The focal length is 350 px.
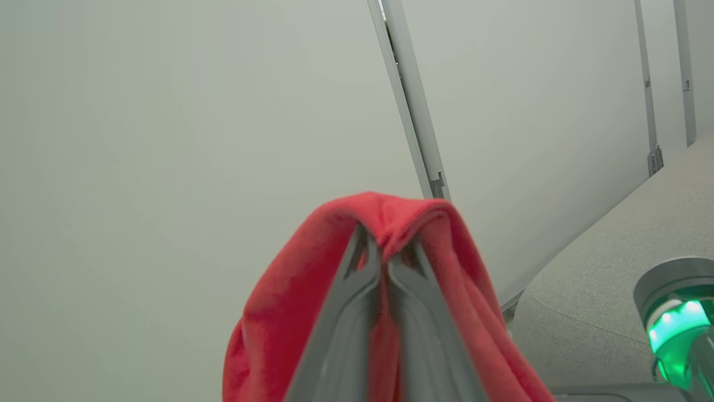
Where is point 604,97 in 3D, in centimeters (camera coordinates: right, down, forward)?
(81.4, -34.2, 104.0)

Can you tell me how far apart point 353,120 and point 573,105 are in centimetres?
73.9

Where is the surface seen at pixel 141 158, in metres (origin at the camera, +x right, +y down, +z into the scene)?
(-0.302, -0.061, 0.511)

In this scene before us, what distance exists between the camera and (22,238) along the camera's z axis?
0.459 metres

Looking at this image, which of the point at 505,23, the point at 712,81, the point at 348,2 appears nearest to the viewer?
the point at 348,2

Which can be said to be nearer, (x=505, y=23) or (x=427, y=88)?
(x=427, y=88)

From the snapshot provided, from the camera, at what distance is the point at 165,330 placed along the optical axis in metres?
0.540

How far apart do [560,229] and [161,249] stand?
1023 mm

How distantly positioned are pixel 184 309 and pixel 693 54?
64.63 inches

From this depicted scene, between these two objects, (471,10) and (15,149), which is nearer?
(15,149)

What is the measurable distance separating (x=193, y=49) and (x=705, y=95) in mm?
1551

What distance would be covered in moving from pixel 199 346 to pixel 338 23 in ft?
1.955

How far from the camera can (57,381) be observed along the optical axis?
0.482 meters

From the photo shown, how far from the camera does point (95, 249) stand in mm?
495

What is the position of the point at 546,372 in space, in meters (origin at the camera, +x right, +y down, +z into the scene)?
(0.282, 0.255, 0.480)

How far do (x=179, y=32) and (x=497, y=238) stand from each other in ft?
2.618

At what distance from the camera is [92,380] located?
501 millimetres

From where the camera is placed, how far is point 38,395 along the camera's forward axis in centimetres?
47.3

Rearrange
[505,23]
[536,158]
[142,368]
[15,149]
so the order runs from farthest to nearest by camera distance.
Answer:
[536,158] → [505,23] → [142,368] → [15,149]

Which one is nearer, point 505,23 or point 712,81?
point 505,23

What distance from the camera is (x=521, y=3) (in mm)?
830

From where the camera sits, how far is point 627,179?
1.159m

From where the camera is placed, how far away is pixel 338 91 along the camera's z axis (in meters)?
0.638
